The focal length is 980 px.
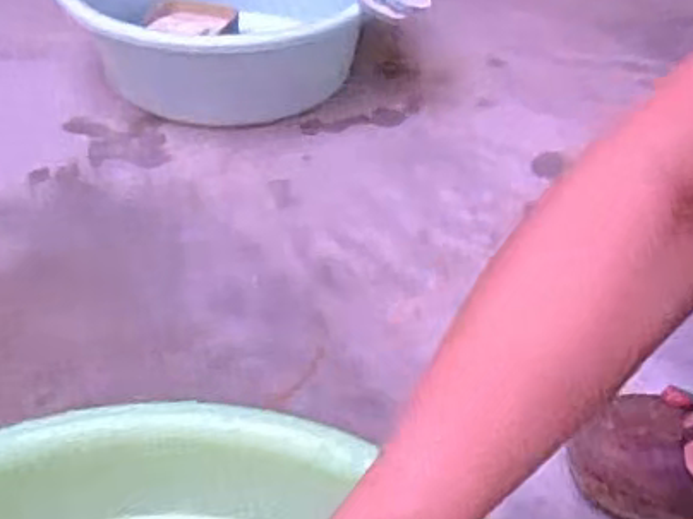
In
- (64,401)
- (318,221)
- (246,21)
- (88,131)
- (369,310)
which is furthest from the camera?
(246,21)

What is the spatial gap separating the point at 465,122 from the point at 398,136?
0.230 ft

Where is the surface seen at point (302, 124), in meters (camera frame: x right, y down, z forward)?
(-0.043, -0.136, 0.984)

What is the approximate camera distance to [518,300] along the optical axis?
34.7cm

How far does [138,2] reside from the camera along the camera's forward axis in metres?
1.055

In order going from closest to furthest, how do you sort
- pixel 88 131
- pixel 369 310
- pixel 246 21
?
1. pixel 369 310
2. pixel 88 131
3. pixel 246 21

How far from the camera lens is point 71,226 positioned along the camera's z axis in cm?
84.6

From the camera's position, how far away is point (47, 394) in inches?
26.87

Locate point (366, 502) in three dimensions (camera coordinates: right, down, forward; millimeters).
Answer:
(8, 89, 365)

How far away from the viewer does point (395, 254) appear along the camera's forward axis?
82.0 centimetres

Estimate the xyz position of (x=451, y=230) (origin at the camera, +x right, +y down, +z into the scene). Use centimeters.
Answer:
(9.2, -2.5, 84.7)

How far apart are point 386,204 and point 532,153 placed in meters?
0.163

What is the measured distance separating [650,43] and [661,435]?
2.205ft

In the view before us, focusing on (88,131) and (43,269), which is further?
(88,131)

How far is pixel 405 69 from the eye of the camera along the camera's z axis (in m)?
1.073

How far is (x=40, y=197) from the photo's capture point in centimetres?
88.0

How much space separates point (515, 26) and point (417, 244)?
44.0 centimetres

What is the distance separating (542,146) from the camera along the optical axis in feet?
3.102

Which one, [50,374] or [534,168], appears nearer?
[50,374]

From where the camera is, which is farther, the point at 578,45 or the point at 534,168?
the point at 578,45

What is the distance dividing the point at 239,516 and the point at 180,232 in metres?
0.367

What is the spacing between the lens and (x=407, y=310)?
75.7 cm

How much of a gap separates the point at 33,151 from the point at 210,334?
1.033 feet
